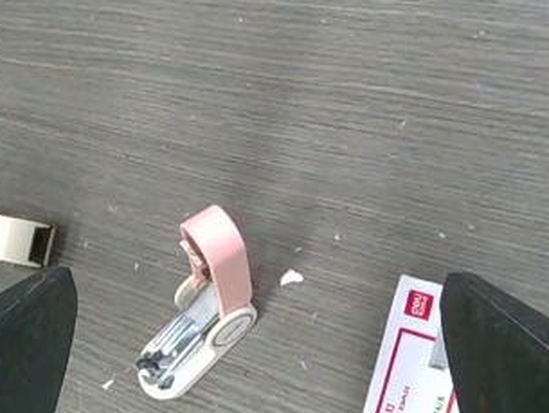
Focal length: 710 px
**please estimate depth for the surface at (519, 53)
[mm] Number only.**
288

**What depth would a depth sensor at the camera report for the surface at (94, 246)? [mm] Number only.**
360

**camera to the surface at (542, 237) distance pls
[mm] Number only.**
270

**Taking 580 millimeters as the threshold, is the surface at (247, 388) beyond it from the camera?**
Nope

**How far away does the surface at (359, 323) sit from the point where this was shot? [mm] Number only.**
293

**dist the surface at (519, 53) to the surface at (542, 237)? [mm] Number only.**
76

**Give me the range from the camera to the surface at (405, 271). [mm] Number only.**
289

